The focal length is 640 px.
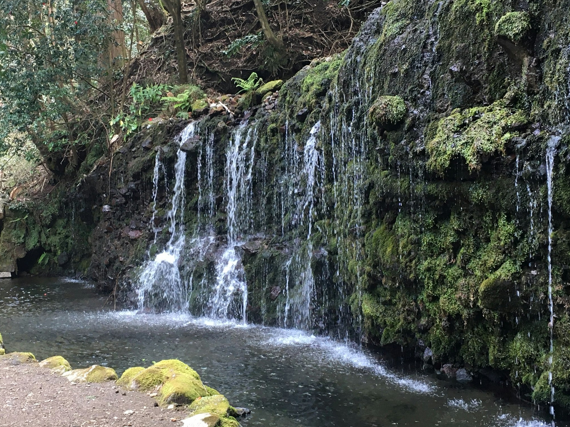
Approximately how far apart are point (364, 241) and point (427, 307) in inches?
61.8

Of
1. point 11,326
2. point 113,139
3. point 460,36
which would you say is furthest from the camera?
point 113,139

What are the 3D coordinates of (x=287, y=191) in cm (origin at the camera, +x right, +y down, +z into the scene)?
(2, -40, 1145)

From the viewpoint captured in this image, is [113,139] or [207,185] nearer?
[207,185]

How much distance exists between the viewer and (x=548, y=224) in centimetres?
688

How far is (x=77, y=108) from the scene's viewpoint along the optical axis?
15.7 m

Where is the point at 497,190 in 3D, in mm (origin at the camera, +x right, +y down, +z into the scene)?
(2351, -258, 7320)

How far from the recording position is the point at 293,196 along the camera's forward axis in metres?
11.3

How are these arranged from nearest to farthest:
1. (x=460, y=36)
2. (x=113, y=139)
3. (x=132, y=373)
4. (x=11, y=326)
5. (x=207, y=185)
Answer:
(x=132, y=373), (x=460, y=36), (x=11, y=326), (x=207, y=185), (x=113, y=139)

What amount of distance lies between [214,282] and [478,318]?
579 cm

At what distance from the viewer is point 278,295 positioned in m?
11.2

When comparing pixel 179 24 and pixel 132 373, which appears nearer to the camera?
pixel 132 373

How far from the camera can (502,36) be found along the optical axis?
7379 millimetres

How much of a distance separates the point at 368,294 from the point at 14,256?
1100 cm

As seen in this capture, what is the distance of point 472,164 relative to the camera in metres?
7.35

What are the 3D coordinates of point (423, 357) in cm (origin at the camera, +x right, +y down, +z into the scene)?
(173, 181, 824)

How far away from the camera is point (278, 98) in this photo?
1208cm

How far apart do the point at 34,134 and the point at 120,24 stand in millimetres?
3557

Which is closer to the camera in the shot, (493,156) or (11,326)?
(493,156)

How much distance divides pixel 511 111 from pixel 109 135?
10561 mm

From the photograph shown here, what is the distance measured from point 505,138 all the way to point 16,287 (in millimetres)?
11812

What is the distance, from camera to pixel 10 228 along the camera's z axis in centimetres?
1694

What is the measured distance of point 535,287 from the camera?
275 inches
